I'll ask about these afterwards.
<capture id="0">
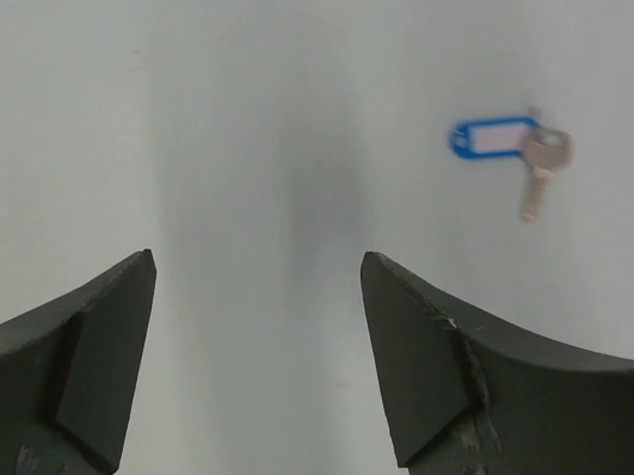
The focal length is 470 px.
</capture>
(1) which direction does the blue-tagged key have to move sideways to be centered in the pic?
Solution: left
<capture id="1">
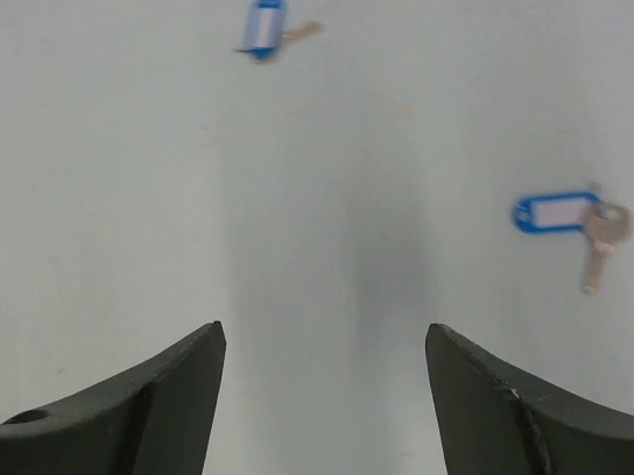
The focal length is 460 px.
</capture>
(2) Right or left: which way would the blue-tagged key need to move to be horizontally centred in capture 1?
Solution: left
